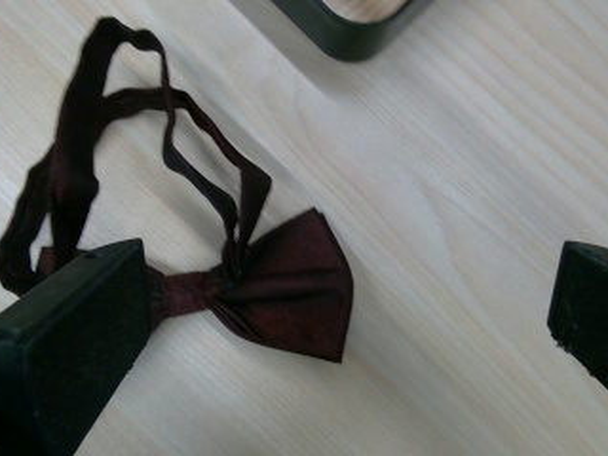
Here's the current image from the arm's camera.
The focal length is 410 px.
- The tray at pixel (342, 23) is how far from the camera (inches)?
- 5.7 in
- Pixel (346, 25) is how far from the camera (inches)?
- 5.7 in
- Pixel (527, 377) is how far from the camera (inches)?
- 6.6 in
- Pixel (295, 230) is how far from the camera (inches)?
- 6.3 in
- Pixel (35, 232) is how far from the camera (inches)?
- 6.5 in
- Pixel (295, 361) is how far from the camera (inches)?
- 6.5 in
- Camera-to-pixel (225, 240) range (inches)?
- 6.5 in
